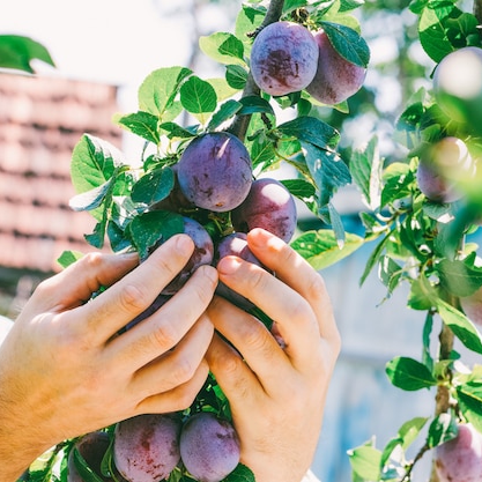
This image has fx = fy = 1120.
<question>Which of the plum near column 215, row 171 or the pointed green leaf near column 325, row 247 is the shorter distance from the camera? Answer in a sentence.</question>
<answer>I'd say the plum.</answer>
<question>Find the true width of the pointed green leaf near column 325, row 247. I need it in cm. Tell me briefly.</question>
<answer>Probably around 2.8cm.</answer>
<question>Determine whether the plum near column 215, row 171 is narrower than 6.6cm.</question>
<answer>Yes</answer>
